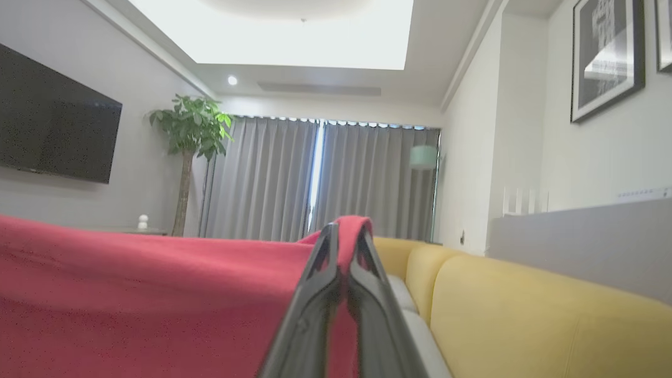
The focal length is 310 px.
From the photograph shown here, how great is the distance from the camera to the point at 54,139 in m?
2.15

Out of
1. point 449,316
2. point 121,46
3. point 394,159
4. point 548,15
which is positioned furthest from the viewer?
point 394,159

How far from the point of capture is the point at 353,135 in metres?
3.94

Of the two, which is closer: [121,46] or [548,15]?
[548,15]

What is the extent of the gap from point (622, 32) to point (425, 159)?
2.09 metres

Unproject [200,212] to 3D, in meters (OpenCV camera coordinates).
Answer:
(-1.778, 0.313, 4.042)

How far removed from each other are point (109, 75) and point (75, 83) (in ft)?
1.27

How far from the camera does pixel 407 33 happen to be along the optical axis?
2577mm

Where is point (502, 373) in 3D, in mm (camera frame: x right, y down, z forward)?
(353, 392, 612)

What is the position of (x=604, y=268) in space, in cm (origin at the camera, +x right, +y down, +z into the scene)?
(73.3, 21.5, 79.3)

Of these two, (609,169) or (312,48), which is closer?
(609,169)

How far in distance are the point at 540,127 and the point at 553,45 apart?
1.565 ft

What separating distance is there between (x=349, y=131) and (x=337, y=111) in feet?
0.97

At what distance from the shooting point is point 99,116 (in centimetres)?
248.7

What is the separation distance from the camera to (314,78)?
3594 millimetres

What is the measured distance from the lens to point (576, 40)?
1.46m

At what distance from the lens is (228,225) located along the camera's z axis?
399.2 cm

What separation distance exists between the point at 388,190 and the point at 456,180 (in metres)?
1.19

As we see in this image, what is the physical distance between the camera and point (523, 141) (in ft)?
5.81

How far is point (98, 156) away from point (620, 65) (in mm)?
3288

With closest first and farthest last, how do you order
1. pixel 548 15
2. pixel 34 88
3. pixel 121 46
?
pixel 548 15 → pixel 34 88 → pixel 121 46

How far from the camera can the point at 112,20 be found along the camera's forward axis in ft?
8.51
